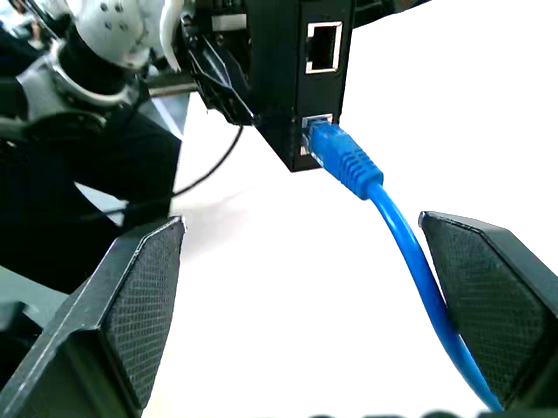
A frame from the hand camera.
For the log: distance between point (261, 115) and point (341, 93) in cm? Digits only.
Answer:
3.7
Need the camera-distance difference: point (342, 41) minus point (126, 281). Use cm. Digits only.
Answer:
4.6
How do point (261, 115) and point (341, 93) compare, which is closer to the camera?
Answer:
point (341, 93)
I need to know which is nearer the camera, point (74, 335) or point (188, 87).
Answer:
point (74, 335)
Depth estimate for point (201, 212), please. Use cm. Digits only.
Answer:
32.9
